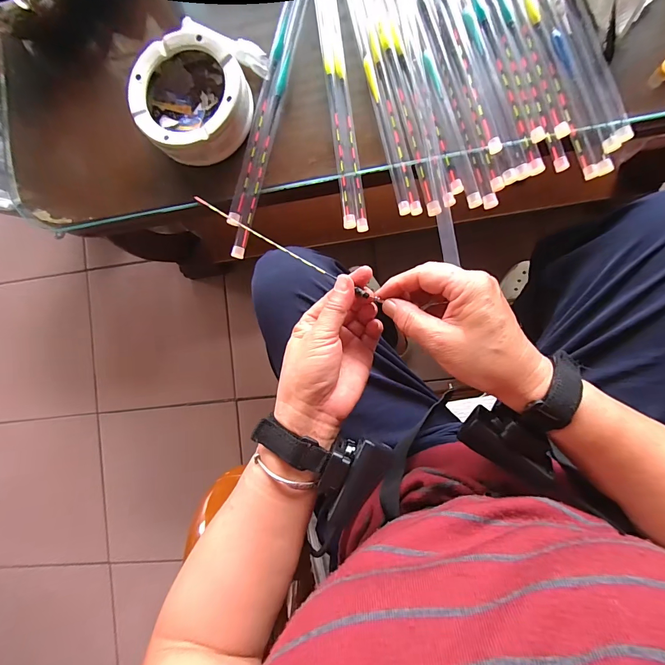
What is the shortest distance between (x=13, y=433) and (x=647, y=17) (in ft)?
5.53

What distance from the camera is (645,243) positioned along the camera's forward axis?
0.37m

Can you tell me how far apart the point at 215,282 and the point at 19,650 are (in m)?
1.30

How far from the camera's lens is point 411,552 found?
0.746ft

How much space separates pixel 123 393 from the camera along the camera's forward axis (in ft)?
3.30

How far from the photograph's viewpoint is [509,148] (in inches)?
15.95

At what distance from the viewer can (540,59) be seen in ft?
1.32

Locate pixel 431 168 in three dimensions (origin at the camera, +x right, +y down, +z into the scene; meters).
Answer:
(0.118, -0.196, 0.415)

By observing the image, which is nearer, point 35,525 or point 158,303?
point 158,303

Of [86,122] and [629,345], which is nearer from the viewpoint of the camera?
[629,345]

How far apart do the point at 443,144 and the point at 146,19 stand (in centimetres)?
54.8

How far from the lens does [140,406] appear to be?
98.6 centimetres

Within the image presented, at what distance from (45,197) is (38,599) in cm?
133.6

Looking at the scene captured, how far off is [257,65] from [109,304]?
0.81m

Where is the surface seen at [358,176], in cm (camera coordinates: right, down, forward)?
(3.2, -19.3, 43.1)

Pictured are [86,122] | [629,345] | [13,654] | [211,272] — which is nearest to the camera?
[629,345]

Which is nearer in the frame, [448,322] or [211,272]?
[448,322]

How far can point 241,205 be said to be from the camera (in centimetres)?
45.2

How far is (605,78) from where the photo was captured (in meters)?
0.40

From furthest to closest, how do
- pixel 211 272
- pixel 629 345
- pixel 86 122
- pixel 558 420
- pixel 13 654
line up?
pixel 13 654 > pixel 211 272 > pixel 86 122 > pixel 629 345 > pixel 558 420

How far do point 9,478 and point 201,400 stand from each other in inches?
28.39

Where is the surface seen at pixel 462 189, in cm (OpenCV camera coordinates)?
(15.4, -16.9, 41.1)

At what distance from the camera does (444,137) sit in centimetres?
42.1
